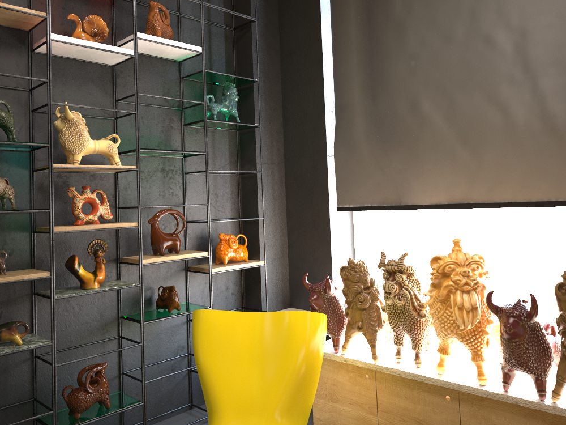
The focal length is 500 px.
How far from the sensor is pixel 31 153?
276cm

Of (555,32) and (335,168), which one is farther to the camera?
(335,168)

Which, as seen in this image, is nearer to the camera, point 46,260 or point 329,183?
point 46,260

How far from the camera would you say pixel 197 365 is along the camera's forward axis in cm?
236

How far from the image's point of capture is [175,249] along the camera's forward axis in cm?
320

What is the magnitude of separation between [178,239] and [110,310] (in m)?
0.58

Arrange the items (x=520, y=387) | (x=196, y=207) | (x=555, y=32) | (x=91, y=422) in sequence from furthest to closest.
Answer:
1. (x=196, y=207)
2. (x=91, y=422)
3. (x=555, y=32)
4. (x=520, y=387)

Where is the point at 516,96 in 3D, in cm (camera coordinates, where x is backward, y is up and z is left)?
(-268, 63, -127)

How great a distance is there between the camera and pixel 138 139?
2.93 metres

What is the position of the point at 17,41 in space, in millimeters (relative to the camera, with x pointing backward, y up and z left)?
(-2712, 944, 1464)

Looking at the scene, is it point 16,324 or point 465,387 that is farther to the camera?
point 16,324

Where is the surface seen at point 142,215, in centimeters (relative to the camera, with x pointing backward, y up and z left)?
(-326, -2, 91)

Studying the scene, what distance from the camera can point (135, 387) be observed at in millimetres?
3219

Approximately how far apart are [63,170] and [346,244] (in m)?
2.02

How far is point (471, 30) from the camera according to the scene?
111 inches

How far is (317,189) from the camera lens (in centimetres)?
370

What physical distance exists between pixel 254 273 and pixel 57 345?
4.66ft

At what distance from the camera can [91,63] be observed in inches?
119

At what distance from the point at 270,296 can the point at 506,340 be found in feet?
6.47

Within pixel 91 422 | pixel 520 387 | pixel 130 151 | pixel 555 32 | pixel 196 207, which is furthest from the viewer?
pixel 196 207

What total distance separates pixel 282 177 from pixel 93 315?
5.50 feet

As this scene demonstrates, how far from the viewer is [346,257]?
376 cm

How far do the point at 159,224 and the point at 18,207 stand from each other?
876 mm
